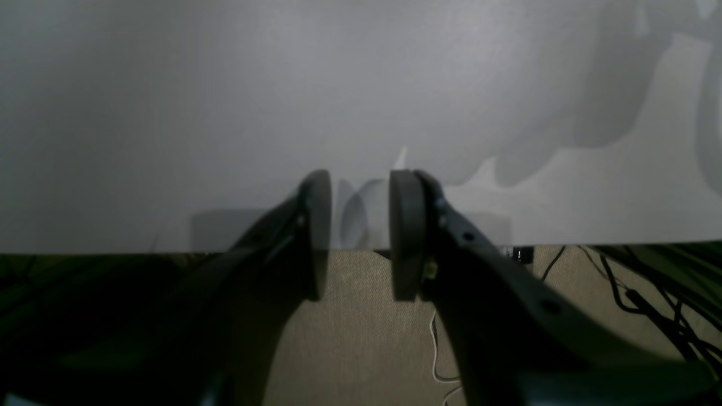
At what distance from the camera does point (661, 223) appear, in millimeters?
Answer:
120 millimeters
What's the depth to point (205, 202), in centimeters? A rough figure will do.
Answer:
12 centimeters
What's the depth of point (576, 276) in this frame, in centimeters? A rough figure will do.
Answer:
95 centimeters
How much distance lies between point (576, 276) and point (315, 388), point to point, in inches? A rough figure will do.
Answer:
38 inches
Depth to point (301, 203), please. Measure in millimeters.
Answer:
90 millimeters
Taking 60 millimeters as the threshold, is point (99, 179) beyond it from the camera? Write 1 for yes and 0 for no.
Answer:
1
